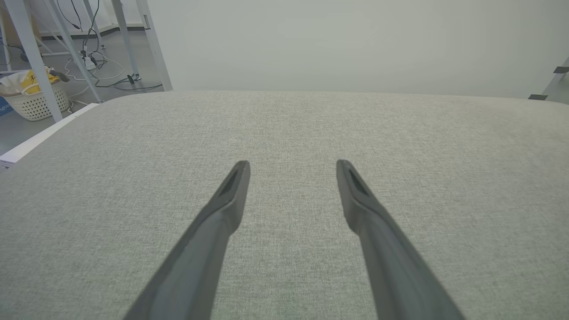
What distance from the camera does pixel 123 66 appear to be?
1.568 metres

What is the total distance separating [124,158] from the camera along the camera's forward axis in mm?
250

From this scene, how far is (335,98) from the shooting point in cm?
39.1

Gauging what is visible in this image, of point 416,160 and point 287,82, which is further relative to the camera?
point 287,82

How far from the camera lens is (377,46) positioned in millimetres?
570

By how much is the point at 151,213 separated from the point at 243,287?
0.356ft

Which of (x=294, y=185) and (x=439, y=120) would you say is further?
(x=439, y=120)

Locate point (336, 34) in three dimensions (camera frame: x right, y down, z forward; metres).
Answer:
(0.136, -0.305, 0.555)

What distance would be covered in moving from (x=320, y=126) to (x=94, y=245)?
10.53 inches

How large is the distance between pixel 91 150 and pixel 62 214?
101 millimetres

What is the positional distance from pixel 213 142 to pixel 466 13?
2.215 ft

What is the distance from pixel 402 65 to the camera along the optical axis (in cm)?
59.9

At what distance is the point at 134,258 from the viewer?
166mm

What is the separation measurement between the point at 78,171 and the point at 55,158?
2.38 inches

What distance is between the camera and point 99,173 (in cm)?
23.2

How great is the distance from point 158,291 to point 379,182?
0.703 ft

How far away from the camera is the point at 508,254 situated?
17.0 cm

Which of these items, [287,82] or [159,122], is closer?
[159,122]

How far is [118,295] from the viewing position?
0.147m

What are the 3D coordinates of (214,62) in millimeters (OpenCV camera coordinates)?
(-196, -258, 614)

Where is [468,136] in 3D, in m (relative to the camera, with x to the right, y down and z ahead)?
(0.255, -0.022, 0.292)

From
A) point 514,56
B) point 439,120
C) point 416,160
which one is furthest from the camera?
point 514,56

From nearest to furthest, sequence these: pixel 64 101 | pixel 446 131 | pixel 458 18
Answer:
pixel 446 131
pixel 458 18
pixel 64 101
